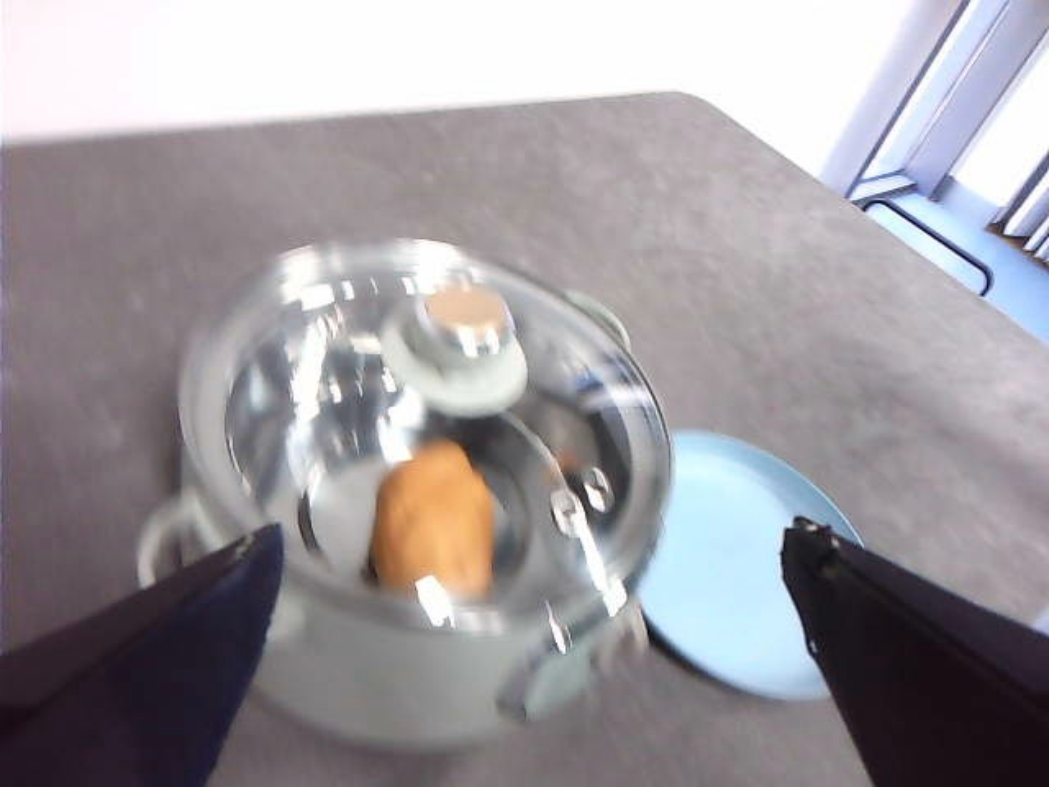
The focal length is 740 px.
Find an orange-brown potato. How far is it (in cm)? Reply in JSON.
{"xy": [435, 515], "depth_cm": 37.1}
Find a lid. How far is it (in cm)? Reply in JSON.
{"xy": [289, 418], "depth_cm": 39.3}
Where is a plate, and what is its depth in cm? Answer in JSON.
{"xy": [715, 599], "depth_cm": 49.5}
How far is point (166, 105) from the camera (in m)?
0.708
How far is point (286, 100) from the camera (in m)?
0.783
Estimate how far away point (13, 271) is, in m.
0.548
